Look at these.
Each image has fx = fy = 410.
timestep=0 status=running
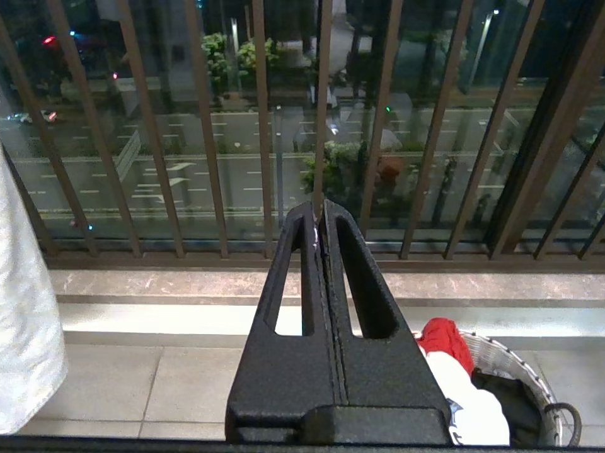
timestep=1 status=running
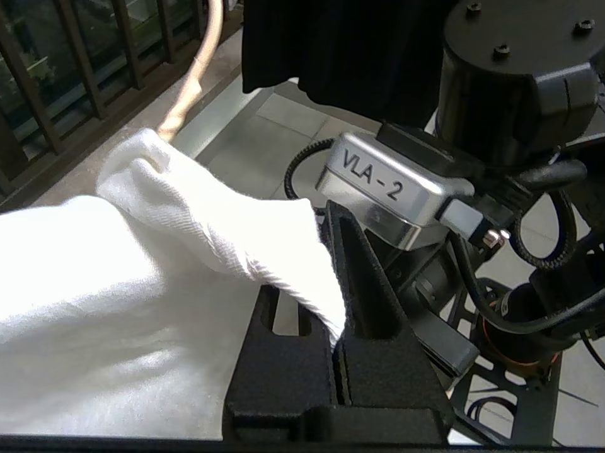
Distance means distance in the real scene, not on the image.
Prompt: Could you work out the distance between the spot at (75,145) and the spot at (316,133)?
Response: As the crow flies, the spot at (75,145) to the spot at (316,133) is 79.5 centimeters.

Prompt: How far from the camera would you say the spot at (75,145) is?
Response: The range from the camera to the spot at (75,145) is 84.8 centimeters.

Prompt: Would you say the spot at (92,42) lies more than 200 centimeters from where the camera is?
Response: Nope

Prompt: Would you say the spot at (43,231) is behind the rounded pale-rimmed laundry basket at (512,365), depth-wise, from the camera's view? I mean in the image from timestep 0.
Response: Yep

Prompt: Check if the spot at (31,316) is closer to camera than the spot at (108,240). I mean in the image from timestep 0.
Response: Yep

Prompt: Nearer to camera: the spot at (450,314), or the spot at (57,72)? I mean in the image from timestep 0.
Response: Between the spot at (57,72) and the spot at (450,314), the nearer to the camera turns out to be the spot at (57,72).

